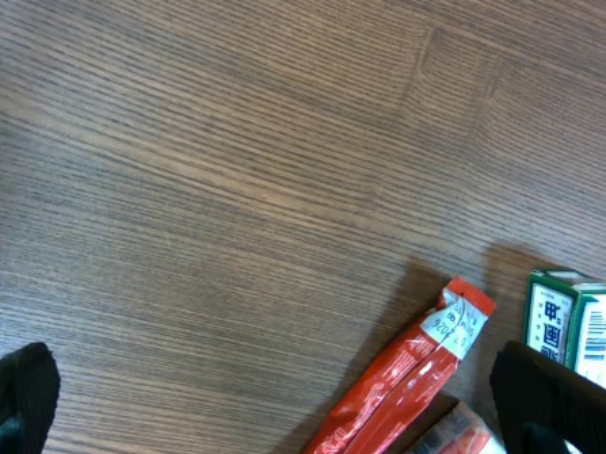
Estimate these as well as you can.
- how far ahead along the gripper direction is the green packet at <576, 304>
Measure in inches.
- 3.1 inches
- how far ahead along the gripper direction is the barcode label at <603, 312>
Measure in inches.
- 3.1 inches
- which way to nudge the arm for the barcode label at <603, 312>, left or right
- Right
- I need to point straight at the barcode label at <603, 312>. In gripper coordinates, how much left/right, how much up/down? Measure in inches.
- Right by 5.5 inches, then down by 1.9 inches
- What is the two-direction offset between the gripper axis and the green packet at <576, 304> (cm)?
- Right by 12.8 centimetres, then down by 4.5 centimetres
